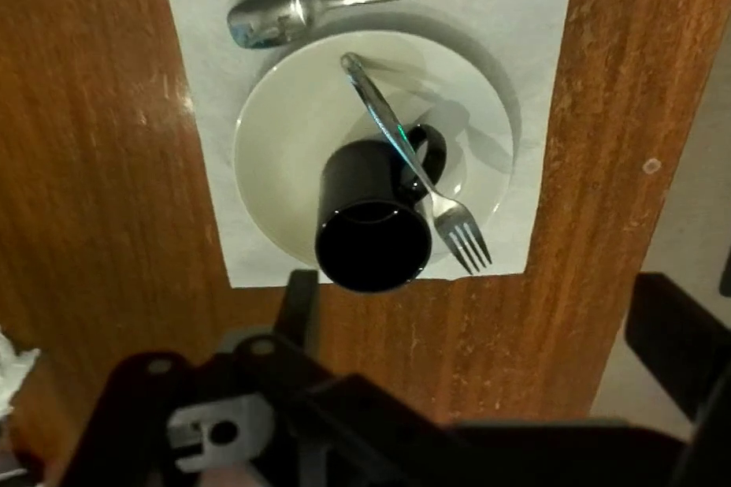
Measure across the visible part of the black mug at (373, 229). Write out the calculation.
Real span ≈ 12.0 cm
Edge pixels: (373, 139), (373, 291)
Span in the image = 291 − 139 = 152 px
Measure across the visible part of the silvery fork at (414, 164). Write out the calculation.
Real span ≈ 17.9 cm
Edge pixels: (341, 57), (484, 267)
Span in the image = √((484 − 341)² + (267 − 57)²) = 254 px
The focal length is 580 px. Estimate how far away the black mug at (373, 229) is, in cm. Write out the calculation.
Distance from the camera = focal length × real span / span in the image = 580 × 12.0 / 152 = 45.8 cm
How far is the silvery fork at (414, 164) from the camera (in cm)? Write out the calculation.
Distance from the camera = focal length × real span / span in the image = 580 × 17.9 / 254 = 40.9 cm
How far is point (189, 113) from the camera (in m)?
0.45
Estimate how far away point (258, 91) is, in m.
0.41
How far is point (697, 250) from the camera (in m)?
1.46
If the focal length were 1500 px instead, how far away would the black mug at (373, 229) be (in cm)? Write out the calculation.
Distance from the camera = focal length × real span / span in the image = 1500 × 12.0 / 152 = 118.4 cm
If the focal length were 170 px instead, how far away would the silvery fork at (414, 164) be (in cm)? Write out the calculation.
Distance from the camera = focal length × real span / span in the image = 170 × 17.9 / 254 = 12.0 cm
